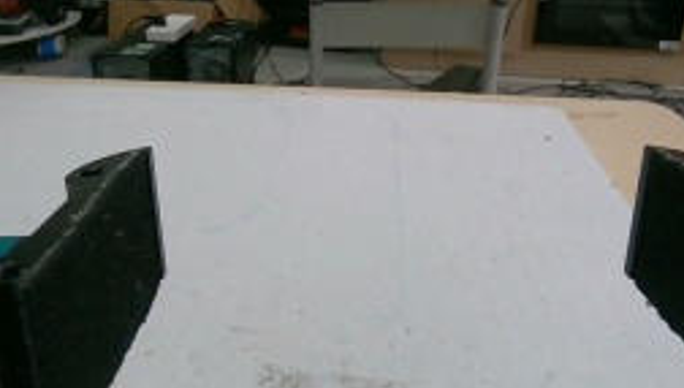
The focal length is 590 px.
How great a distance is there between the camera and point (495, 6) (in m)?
1.82

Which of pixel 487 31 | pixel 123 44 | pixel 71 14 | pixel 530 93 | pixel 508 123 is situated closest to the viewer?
pixel 508 123

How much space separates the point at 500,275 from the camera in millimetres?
265

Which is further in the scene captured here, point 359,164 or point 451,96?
point 451,96

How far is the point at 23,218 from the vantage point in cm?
29.3

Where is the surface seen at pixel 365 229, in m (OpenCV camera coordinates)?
(0.011, 0.017, 0.294)

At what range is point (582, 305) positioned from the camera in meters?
0.25

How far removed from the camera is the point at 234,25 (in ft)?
6.35

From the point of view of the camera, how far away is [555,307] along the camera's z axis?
247mm

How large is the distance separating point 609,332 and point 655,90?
2.61 meters

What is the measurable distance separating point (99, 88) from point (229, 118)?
0.12m

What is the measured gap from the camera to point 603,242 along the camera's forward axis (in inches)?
11.37

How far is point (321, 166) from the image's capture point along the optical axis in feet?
1.15

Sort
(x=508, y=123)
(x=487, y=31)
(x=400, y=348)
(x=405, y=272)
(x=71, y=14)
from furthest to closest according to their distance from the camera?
1. (x=71, y=14)
2. (x=487, y=31)
3. (x=508, y=123)
4. (x=405, y=272)
5. (x=400, y=348)

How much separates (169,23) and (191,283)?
1659 millimetres

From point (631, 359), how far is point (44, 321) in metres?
0.21

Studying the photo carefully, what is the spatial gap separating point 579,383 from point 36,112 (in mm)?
383

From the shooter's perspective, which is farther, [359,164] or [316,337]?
[359,164]

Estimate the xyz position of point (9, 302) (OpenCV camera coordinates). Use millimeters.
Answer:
(-35, 11, 63)

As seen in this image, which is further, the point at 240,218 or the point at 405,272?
the point at 240,218

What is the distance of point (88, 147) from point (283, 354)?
215mm

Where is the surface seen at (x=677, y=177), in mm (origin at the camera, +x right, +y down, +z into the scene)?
(53, -3, 93)

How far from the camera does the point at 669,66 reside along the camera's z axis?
247.8 centimetres
